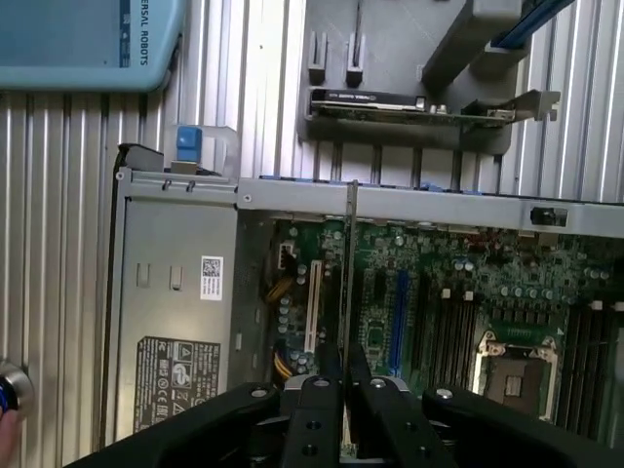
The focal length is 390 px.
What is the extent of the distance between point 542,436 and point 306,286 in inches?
11.30

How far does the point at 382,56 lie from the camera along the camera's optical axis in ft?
1.203

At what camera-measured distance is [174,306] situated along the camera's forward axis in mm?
223

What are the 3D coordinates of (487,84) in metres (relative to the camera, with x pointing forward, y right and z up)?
(0.365, 0.170, 0.148)

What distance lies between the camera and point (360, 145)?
37.7 cm

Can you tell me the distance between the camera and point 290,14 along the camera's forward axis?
37.4cm

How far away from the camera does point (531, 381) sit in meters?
0.360

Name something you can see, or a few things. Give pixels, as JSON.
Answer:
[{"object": "ram", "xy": [348, 264]}]

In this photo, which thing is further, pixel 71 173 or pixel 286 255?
pixel 71 173

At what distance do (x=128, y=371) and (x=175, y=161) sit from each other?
12.7 centimetres

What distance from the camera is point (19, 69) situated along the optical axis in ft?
1.158

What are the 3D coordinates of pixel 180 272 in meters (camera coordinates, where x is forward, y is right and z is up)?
(0.222, -0.075, -0.020)

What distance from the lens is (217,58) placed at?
1.240 feet

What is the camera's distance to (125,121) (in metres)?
0.386

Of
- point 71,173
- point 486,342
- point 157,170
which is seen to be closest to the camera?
point 157,170

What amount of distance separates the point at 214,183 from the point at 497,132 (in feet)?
0.943

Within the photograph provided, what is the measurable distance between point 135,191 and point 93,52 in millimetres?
224

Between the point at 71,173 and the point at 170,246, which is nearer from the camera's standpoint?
the point at 170,246
